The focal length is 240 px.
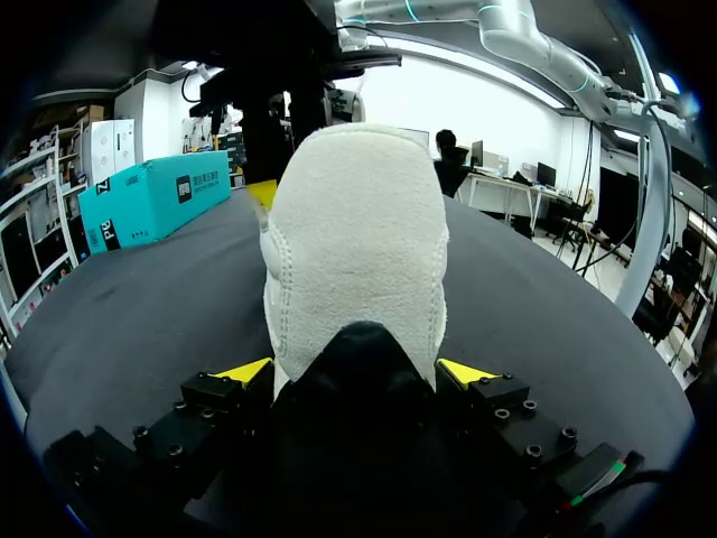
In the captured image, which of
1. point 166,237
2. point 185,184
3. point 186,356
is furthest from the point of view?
point 185,184

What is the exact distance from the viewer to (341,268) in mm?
78

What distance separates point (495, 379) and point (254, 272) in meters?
0.224

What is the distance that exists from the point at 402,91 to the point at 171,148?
11.248 ft

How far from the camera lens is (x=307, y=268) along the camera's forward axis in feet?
0.258

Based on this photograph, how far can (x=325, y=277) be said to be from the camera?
78mm

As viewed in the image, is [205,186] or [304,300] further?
[205,186]

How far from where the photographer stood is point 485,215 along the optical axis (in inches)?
18.50

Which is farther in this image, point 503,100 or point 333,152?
point 503,100

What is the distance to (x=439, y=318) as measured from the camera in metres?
0.084

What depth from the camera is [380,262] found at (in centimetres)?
7.8

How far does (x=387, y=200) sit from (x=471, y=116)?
3.878 m

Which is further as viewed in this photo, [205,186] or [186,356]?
[205,186]

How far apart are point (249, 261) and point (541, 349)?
11.63 inches

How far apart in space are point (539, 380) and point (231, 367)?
0.198 metres

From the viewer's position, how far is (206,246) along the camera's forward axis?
0.965 ft

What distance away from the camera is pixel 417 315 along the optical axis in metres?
0.080

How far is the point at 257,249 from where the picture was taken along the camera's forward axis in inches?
11.02

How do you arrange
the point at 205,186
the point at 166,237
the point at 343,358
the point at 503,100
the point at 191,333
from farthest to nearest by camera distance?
the point at 503,100 → the point at 205,186 → the point at 166,237 → the point at 191,333 → the point at 343,358

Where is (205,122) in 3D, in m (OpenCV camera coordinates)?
(-2.148, -2.161, 2.331)

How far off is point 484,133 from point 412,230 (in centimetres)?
398.1

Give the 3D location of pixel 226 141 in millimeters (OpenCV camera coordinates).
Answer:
(-1534, -1571, 2169)

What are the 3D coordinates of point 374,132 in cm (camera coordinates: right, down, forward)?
(0.7, -5.2, 7.6)
